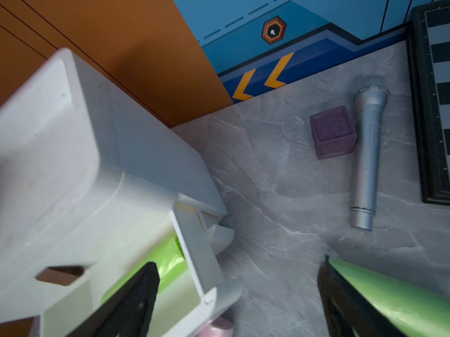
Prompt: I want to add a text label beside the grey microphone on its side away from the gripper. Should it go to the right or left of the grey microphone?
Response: Right.

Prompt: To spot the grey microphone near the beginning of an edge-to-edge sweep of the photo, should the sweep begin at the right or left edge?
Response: Right.

